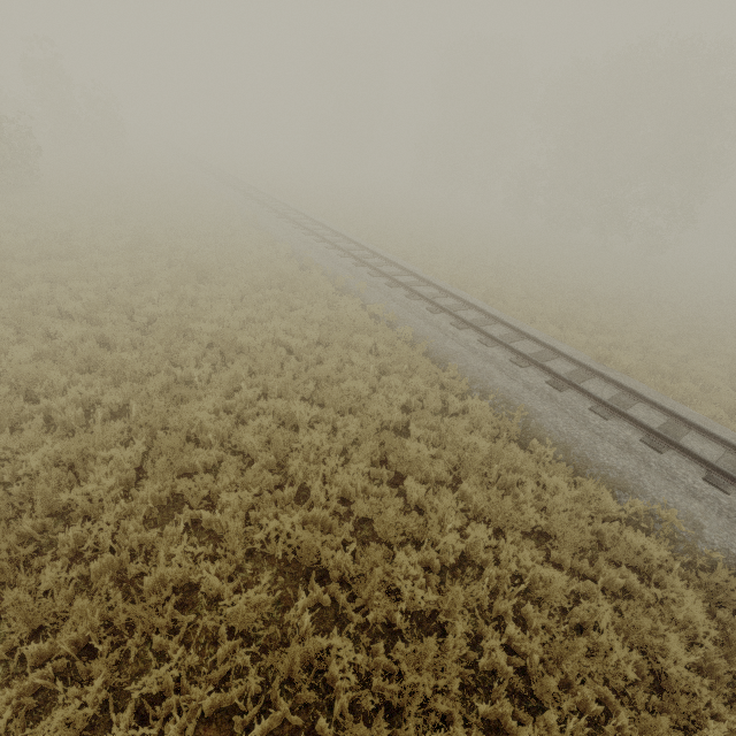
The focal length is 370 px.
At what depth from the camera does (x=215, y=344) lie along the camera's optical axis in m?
9.57

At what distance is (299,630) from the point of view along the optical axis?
4.52m

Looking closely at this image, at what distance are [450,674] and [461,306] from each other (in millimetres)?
11515

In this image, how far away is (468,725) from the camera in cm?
411

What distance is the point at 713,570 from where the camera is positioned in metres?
6.18

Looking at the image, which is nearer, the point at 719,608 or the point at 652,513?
the point at 719,608

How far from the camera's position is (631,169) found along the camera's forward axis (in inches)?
1294

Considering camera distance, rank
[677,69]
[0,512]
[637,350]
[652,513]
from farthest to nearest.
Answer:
[677,69] > [637,350] > [652,513] > [0,512]

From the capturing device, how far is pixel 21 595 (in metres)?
3.86

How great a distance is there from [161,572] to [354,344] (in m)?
7.34

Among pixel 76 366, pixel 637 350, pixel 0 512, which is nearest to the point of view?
pixel 0 512

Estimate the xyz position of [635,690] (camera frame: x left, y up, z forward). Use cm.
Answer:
(-335, -404, 461)

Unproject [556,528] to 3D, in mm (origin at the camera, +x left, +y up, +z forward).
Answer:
(-3203, -2733, 6270)

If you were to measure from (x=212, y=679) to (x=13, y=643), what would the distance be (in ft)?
7.21

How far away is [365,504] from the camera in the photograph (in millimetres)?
6148

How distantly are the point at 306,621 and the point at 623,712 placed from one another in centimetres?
382

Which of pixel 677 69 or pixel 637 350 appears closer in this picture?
pixel 637 350

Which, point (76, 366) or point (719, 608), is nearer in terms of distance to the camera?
point (719, 608)

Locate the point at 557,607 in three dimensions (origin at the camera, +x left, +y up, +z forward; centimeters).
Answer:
(-264, -335, 514)

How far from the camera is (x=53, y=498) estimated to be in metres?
4.83

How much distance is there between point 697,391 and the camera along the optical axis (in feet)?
38.4
